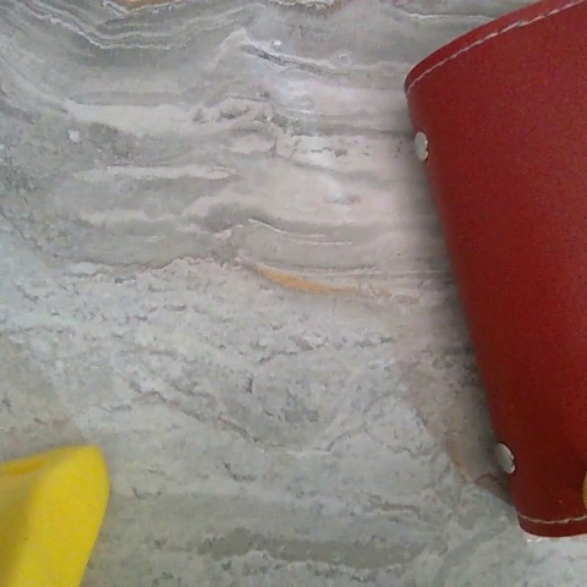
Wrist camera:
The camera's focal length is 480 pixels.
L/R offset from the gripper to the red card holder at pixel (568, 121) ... 44 millimeters to the right.
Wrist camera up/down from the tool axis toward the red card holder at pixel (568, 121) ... Up.
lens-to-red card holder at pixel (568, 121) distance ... 96 millimeters.
